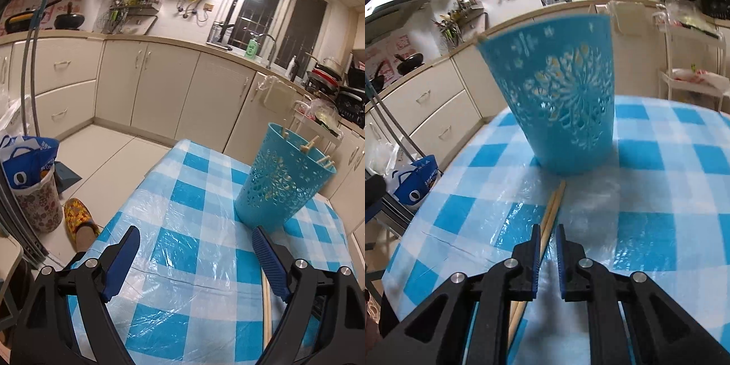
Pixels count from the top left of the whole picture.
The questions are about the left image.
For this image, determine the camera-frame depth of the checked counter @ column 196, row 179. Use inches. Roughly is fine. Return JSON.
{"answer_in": 13}
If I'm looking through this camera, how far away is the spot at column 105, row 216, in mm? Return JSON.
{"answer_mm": 708}
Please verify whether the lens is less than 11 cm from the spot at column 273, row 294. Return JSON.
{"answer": false}
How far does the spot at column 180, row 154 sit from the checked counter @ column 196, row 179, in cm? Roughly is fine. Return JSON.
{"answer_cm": 9}
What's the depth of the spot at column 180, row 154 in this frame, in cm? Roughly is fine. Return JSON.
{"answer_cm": 39}
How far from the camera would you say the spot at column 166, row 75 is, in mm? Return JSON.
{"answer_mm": 990}
